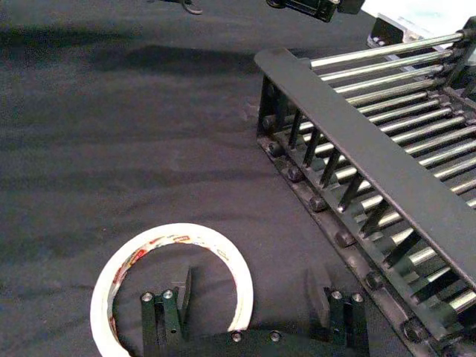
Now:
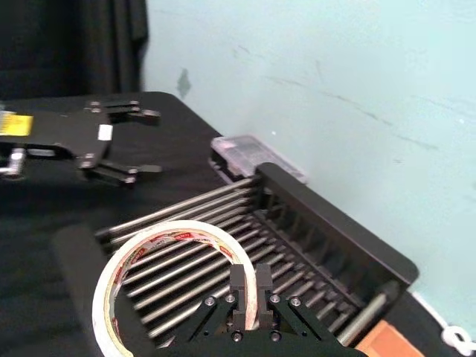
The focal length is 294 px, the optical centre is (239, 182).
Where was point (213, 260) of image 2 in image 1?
[396, 133]
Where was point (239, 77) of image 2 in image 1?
out of view
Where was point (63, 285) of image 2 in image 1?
[236, 135]
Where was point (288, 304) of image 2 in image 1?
on the gripper
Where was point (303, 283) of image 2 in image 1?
out of view
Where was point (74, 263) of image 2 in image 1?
[288, 80]
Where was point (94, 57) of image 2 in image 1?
out of view
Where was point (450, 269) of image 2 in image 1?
out of view
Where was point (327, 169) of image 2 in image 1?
out of view
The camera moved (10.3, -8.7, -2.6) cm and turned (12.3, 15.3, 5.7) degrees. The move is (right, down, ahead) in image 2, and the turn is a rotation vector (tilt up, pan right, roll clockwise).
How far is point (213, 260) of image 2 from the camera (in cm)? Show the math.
In image 1: (396, 133)
Lens distortion: small
Corrected for the turn = (396, 133) rotated by (-12.3, -15.3, -5.7) degrees = (302, 188)
Disparity in x = 302 - 213 = 89 px
Pixels from centre = 302 - 239 = 63 px
Depth = (focal length * move right - pixels from centre * move ahead) / disparity = (294 * 10.3 - 63 * (-2.6)) / 89 = (3028.2 - (-163.8)) / 89 = 3192 / 89 = 35.9 cm
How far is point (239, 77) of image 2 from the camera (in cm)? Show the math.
In image 1: out of view, so can't triangulate
Depth by eye: about 56.4 cm
